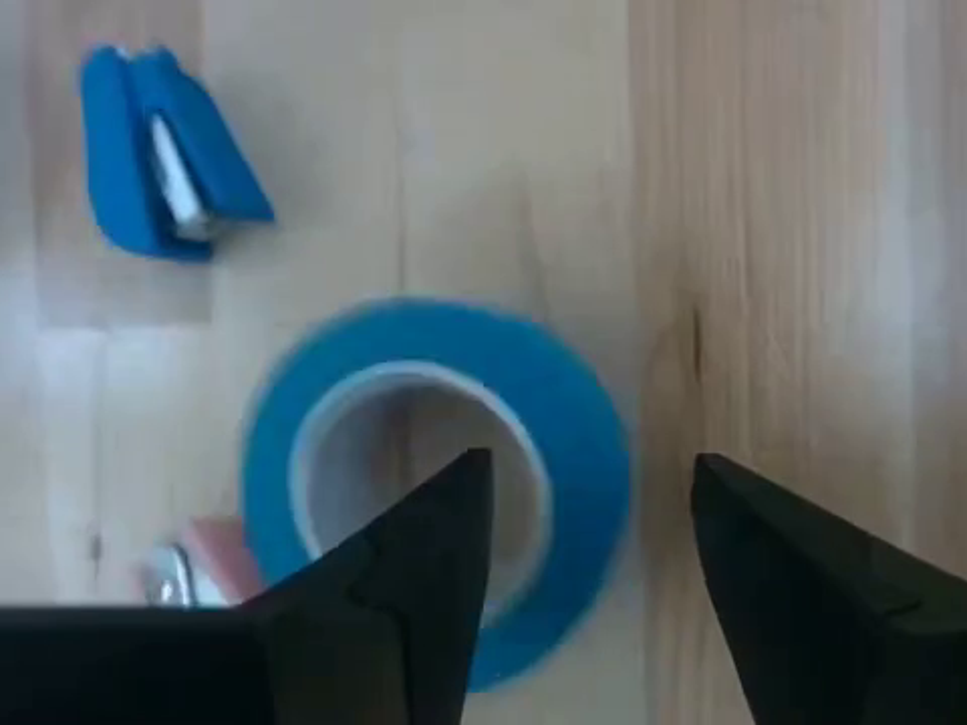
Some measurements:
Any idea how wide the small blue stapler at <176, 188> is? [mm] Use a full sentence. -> The real width of the small blue stapler at <176, 188> is roughly 28 millimeters.
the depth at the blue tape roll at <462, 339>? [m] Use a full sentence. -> Along the camera's viewing axis, the blue tape roll at <462, 339> is 0.106 meters out.
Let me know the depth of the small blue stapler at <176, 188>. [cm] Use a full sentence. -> Along the camera's viewing axis, the small blue stapler at <176, 188> is 12.1 centimeters out.
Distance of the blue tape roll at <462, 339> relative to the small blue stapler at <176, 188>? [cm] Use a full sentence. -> The blue tape roll at <462, 339> lies at a distance from the small blue stapler at <176, 188> of about 6.4 centimeters.
